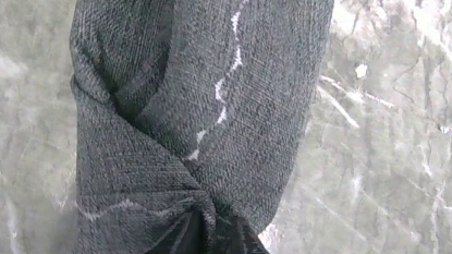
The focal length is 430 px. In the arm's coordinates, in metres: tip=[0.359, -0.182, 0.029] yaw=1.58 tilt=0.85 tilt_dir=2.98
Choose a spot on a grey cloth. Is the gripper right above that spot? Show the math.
Grey cloth: at (205, 7)
Spot straight below the gripper: (214, 226)
Error right in the picture ≈ -0.005 m
Error up in the picture ≈ 0.071 m
Picture right, in the arm's axes = (cos(yaw), sin(yaw)) = (cos(1.58), sin(1.58)) = (-0.009, 1.000)
Picture up, in the arm's axes = (-sin(yaw), cos(yaw)) = (-1.000, -0.009)
Move = error right × picture right + error up × picture up = -0.005 × (-0.009, 1.000) + 0.071 × (-1.000, -0.009) = (-0.071, -0.006) m
Target = tip + move = (0.359, -0.182) + (-0.071, -0.006) = (0.288, -0.188) m
Distance to move = √((-0.071)² + (-0.006)²) = 0.071 m
Lined up (within 0.02 m)? 0.071 ≥ 0.02, so no
